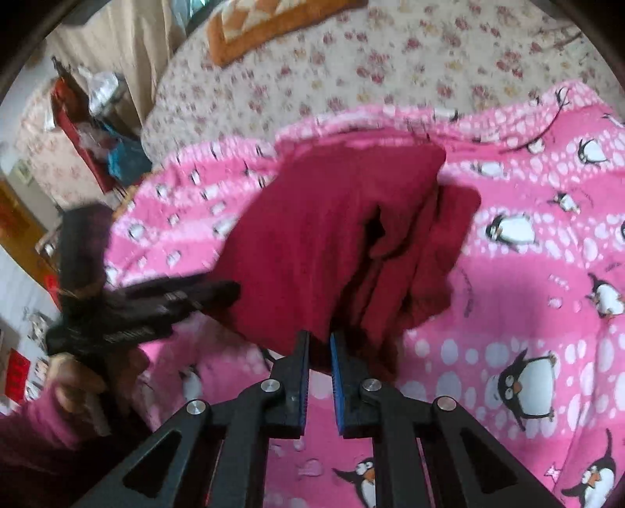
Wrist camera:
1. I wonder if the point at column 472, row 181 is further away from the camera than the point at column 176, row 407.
yes
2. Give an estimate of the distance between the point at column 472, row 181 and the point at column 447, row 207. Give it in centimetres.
10.8 cm
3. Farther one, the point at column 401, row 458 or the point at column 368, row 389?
the point at column 368, row 389
